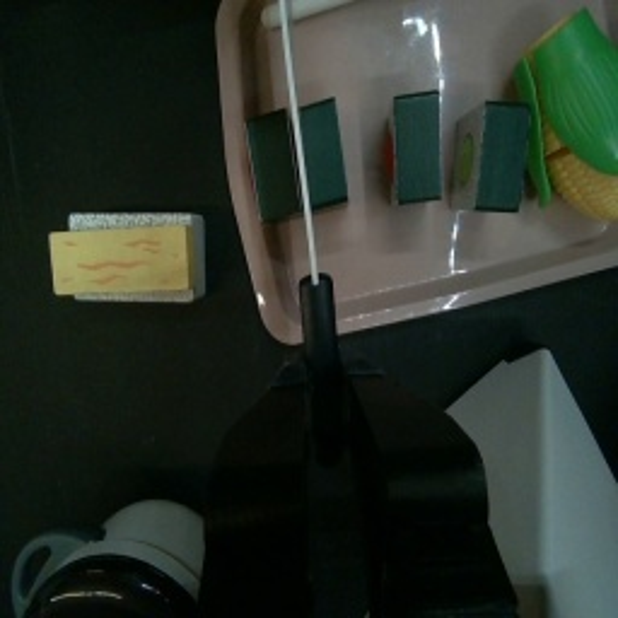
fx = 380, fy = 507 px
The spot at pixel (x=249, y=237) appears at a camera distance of 21.8 cm.
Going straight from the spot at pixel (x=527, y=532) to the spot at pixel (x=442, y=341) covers 10.2 cm.
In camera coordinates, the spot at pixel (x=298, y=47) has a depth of 21.6 cm.
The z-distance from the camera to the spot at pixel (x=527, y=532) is 13.8 cm.
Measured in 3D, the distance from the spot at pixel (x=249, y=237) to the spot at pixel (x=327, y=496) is 13.0 cm.
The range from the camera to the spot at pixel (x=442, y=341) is 22.8 cm.
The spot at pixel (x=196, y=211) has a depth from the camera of 23.0 cm.
